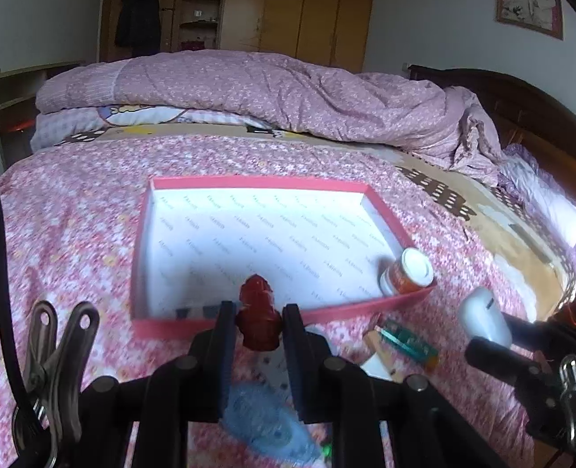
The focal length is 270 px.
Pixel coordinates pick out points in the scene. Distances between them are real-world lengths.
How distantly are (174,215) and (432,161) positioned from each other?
0.90 meters

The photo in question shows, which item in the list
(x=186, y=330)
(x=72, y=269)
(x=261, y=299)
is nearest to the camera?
(x=261, y=299)

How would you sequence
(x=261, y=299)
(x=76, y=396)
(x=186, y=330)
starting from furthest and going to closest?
(x=186, y=330) > (x=261, y=299) > (x=76, y=396)

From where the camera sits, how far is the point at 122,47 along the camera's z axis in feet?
7.28

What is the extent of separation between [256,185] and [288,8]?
296.1 cm

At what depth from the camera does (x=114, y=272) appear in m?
0.21

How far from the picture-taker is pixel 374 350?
212 mm

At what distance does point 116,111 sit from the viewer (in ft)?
1.96

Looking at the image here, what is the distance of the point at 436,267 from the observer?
0.32 metres

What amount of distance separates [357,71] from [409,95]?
257.4cm

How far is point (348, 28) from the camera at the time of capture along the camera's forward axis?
2408mm

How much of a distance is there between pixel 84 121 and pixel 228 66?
1.489ft

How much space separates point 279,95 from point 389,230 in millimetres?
580

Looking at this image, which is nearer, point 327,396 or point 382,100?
point 327,396

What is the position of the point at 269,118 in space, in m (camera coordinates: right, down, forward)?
(-0.045, -0.328, 0.727)

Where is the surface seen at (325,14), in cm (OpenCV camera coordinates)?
(49.9, -239.9, 226.4)

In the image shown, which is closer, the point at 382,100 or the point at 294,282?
the point at 294,282

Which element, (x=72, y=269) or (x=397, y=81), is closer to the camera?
(x=72, y=269)

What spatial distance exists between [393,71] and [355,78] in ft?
6.76

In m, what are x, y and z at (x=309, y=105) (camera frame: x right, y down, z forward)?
(0.070, -0.369, 0.727)

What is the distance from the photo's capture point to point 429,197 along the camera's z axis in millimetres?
503

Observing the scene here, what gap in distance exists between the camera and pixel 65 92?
51.0 centimetres

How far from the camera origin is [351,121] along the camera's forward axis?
724mm
